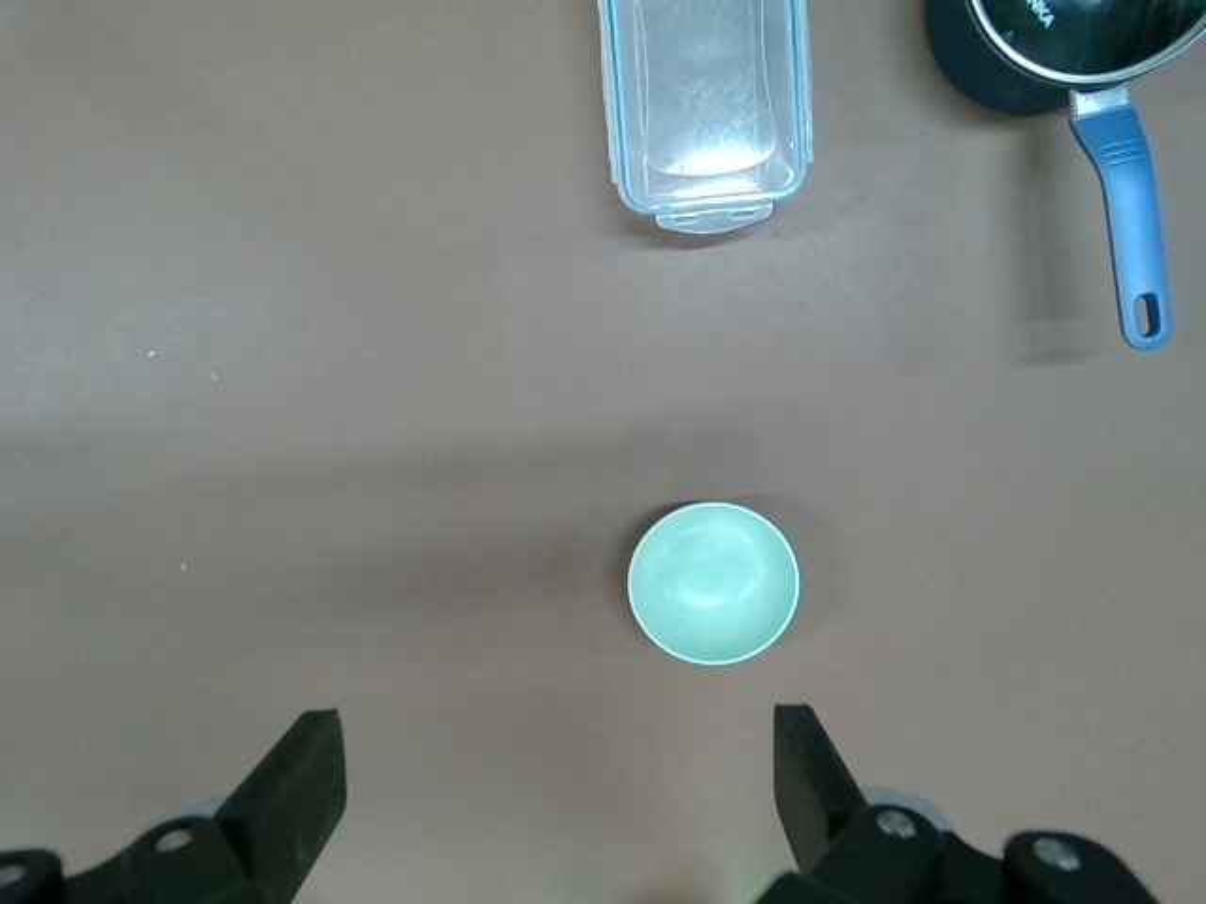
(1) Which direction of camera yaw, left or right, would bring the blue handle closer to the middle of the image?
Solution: right
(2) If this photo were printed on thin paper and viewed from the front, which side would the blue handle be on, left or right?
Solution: right
